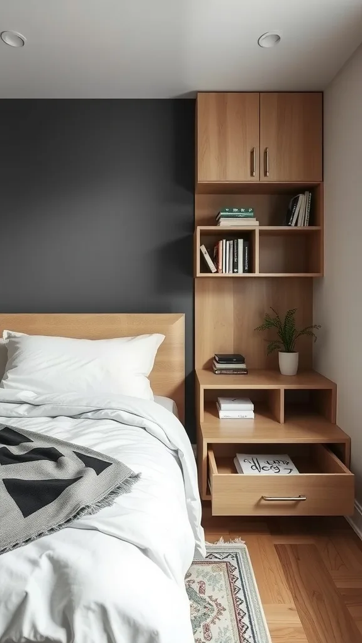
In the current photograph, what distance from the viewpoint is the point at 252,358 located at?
2889 millimetres

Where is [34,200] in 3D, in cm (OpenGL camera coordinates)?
(-88, 73, -283)

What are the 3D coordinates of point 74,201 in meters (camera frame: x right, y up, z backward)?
(-0.64, 0.73, -2.83)

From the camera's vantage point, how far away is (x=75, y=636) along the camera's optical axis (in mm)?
853

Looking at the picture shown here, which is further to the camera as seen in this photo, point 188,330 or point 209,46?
point 188,330

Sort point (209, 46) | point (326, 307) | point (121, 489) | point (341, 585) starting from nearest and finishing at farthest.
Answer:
point (121, 489) → point (341, 585) → point (209, 46) → point (326, 307)

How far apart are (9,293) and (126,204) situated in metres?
0.89

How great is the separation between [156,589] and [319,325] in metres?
2.05

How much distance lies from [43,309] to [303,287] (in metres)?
1.59

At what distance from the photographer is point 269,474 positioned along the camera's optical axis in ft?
7.03

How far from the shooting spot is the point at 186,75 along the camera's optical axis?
8.15 feet

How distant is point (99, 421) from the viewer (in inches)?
76.0

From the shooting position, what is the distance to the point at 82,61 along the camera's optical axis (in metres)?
2.34

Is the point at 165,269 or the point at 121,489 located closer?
the point at 121,489

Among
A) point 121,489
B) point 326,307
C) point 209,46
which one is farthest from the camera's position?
point 326,307

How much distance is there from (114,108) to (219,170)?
78cm

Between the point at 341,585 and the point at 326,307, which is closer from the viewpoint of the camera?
the point at 341,585

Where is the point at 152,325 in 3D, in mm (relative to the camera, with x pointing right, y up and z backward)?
(-167, -26, -2765)

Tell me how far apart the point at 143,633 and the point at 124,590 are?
0.09 meters

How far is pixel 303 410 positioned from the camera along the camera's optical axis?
276 centimetres

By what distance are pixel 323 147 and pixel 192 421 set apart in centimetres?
177

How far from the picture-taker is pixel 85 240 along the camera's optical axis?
2.85 m

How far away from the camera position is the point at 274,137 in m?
2.62
